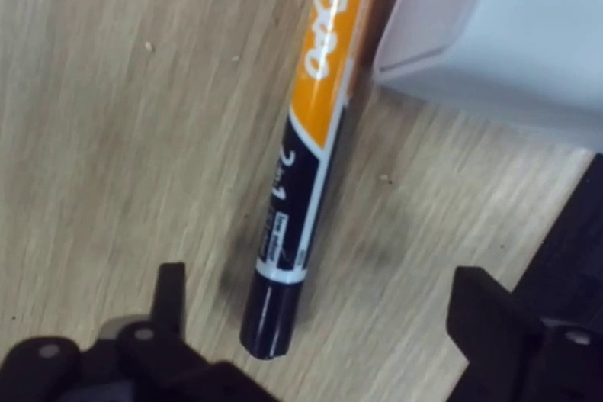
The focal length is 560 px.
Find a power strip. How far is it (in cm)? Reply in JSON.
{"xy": [555, 43], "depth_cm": 9.8}
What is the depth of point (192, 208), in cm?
17.7
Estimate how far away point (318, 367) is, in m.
0.198
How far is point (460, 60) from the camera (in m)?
0.102
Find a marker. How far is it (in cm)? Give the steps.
Pixel: (299, 181)
Endpoints: (281, 143), (334, 155)
Size in pixels = √((334 − 281)² + (155 − 143)²) = 54 px
Real size ≈ 1.4 cm
Distance = focal length × real size / size in pixels = 560 × 1.4 / 54 = 14.5 cm
